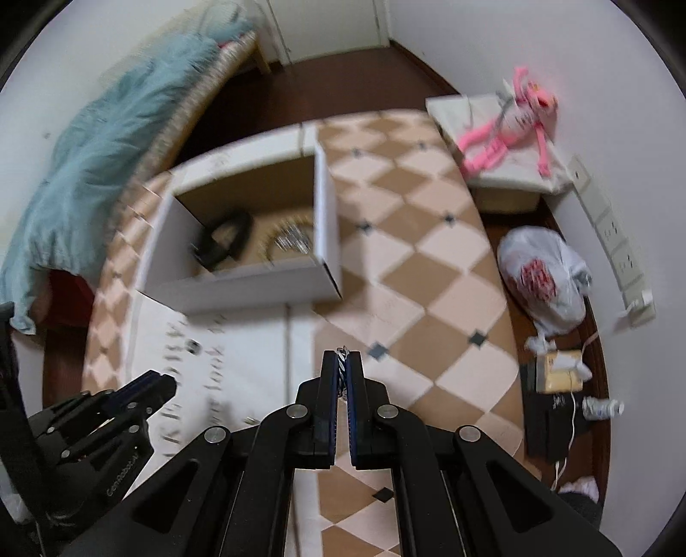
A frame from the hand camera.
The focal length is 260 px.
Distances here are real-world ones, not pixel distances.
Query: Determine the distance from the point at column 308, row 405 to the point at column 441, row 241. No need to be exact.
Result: 0.20 m
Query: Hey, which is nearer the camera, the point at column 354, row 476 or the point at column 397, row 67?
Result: the point at column 354, row 476
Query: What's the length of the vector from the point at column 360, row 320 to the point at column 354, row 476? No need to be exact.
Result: 0.13 m
